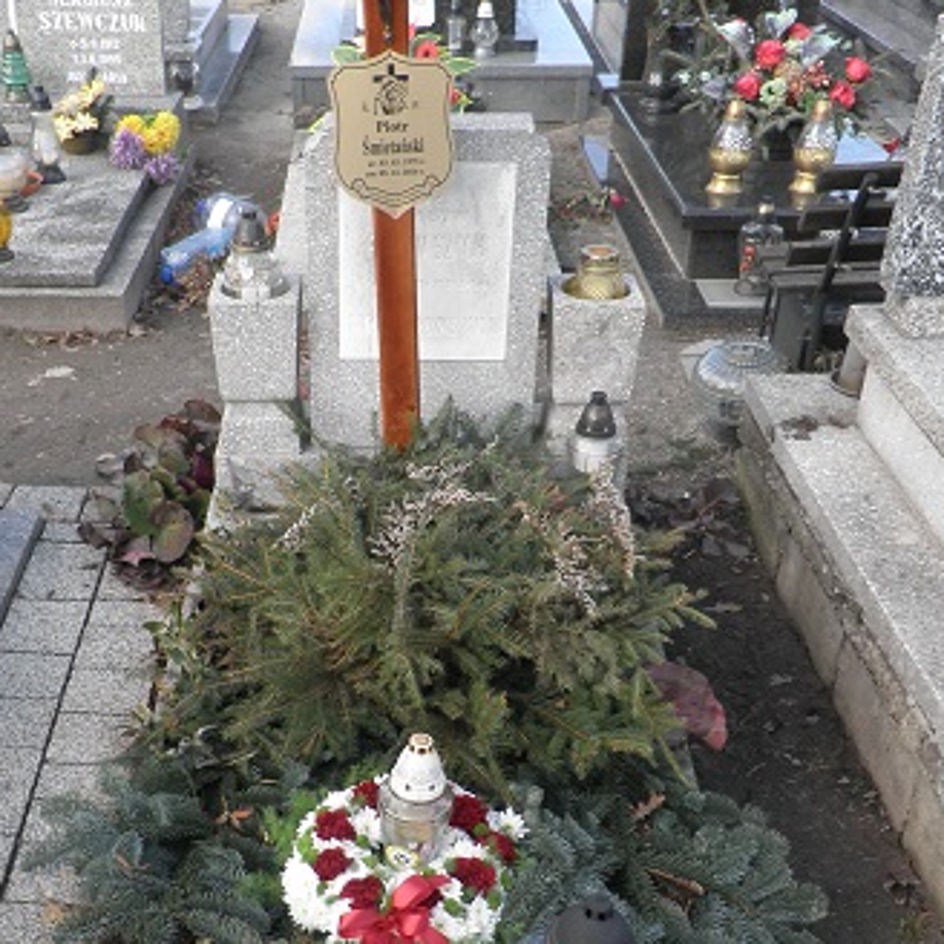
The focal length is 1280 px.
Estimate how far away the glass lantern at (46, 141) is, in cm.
443.9
